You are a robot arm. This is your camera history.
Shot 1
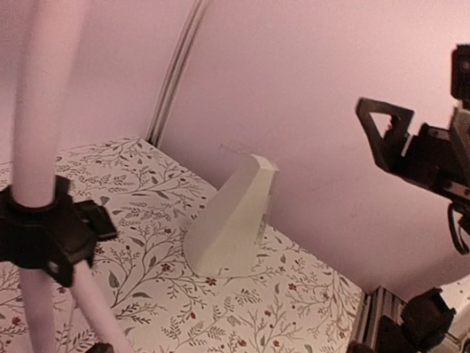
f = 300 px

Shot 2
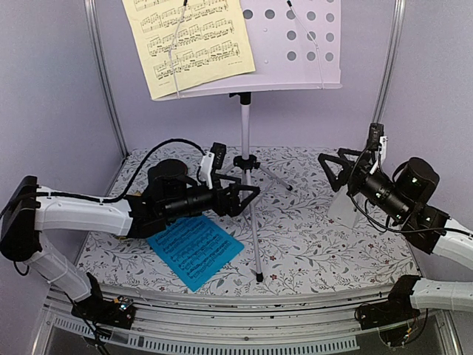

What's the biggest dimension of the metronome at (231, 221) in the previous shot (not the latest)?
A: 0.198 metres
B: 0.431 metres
A

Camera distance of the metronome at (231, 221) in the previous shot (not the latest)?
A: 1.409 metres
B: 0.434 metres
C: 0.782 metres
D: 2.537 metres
B

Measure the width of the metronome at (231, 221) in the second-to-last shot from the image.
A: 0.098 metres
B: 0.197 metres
A

